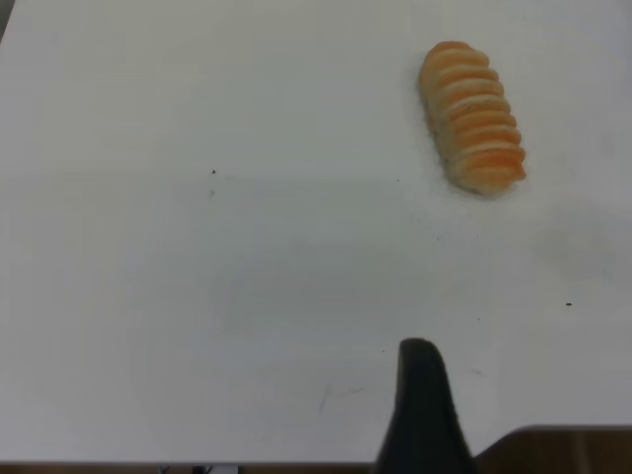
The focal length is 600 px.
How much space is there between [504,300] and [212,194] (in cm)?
23.9

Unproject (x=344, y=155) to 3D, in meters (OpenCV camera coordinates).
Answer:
(0.018, -0.074, 0.505)

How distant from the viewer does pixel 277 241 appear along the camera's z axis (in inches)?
18.32

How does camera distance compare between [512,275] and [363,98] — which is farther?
[363,98]

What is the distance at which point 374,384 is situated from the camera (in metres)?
0.418

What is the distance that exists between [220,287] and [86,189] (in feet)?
0.452

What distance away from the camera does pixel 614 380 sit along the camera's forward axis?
1.399 ft

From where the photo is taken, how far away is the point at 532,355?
0.432 m

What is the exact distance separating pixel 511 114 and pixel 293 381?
11.82 inches

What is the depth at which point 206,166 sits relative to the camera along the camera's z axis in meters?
0.493

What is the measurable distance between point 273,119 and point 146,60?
129 mm

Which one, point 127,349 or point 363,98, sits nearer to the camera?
point 127,349

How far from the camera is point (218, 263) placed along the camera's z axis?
1.492 feet

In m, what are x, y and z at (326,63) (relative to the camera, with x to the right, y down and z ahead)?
(0.003, -0.163, 0.549)

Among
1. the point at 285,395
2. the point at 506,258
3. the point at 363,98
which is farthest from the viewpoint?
the point at 363,98

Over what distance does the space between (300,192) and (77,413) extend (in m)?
0.227

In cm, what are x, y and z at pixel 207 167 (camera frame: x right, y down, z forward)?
(-9.4, -6.3, 49.3)

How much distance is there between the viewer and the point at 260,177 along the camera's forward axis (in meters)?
0.492

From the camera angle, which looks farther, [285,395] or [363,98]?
[363,98]

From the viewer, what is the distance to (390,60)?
1.814ft

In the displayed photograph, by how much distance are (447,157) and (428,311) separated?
0.427ft

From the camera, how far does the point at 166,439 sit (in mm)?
396

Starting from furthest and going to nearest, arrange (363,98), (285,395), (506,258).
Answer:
1. (363,98)
2. (506,258)
3. (285,395)
